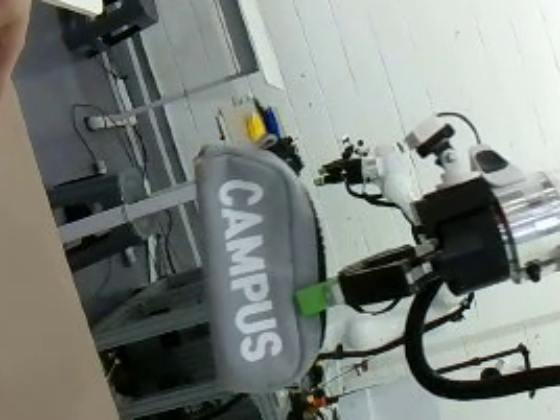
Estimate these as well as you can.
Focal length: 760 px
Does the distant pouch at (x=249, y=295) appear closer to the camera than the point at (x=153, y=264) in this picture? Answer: yep
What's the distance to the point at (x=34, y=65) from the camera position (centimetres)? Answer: Roughly 317.6 cm.
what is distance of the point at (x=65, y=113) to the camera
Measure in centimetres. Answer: The camera is 334.3 cm from the point at (x=65, y=113).
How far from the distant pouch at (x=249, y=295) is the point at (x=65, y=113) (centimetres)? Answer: Straight line: 293.9 cm.
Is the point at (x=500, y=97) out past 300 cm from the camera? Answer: yep
